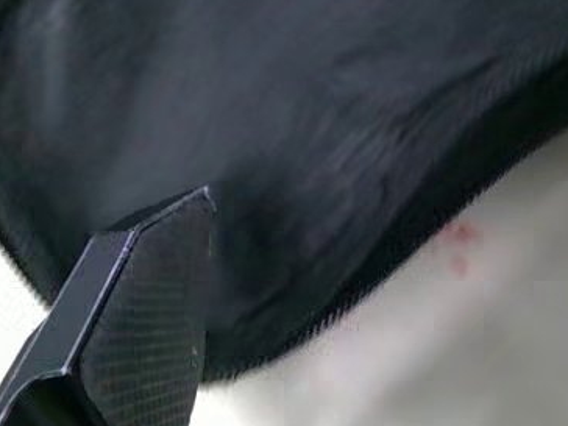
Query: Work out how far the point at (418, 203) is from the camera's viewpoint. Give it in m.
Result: 0.104 m
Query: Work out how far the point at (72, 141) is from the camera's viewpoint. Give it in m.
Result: 0.127 m
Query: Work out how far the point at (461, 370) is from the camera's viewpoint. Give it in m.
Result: 0.105 m
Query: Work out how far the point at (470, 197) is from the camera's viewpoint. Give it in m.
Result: 0.105 m
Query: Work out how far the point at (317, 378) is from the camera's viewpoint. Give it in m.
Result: 0.112 m
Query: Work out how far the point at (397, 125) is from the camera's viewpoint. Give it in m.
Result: 0.101 m
